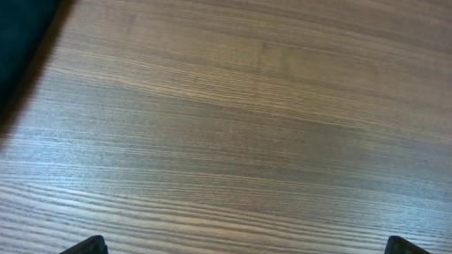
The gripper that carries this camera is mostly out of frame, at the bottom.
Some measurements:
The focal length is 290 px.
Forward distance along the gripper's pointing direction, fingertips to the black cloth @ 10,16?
About 9.6 in
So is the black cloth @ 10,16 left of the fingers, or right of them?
Left
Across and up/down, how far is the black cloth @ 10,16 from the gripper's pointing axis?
Left: 9.5 in, then up: 2.7 in
